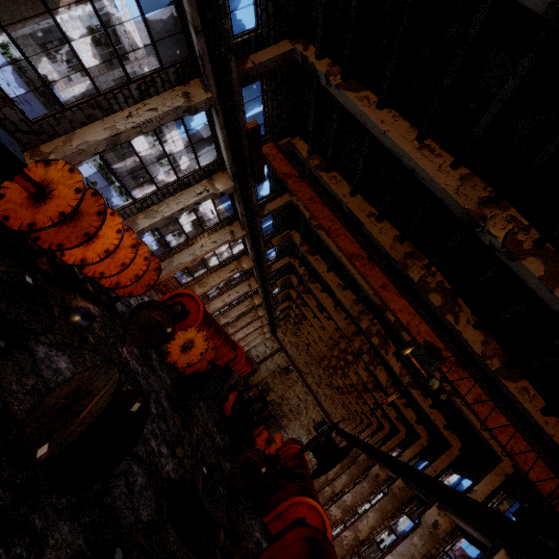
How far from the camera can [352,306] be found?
21253 mm

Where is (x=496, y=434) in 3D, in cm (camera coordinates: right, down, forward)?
(663, 471, 931)

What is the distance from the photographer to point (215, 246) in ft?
59.1

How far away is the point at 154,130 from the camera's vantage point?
11036 mm

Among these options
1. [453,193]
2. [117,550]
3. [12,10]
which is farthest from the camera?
[12,10]

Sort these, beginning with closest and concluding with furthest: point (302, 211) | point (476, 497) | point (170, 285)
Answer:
point (476, 497) < point (302, 211) < point (170, 285)

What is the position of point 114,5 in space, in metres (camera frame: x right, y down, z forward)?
(-11.81, -19.63, 21.99)

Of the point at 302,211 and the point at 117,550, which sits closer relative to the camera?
the point at 117,550

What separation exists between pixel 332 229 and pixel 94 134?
28.0ft

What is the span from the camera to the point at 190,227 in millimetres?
49007

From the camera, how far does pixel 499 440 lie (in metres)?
9.13

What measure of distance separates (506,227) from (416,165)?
9.68ft

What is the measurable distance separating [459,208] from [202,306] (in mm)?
12211

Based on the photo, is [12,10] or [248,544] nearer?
[248,544]

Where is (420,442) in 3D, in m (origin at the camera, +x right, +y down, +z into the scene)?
(10.20, 11.68, 22.12)

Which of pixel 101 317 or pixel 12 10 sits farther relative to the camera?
pixel 12 10

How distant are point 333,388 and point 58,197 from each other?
144 feet

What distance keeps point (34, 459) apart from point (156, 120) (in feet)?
31.3

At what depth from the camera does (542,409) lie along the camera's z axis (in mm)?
10384

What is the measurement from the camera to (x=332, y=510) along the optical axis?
20832 mm

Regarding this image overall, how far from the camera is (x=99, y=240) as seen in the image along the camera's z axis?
8601mm

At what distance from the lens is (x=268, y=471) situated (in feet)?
38.0

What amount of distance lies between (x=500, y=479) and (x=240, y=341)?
33.3m
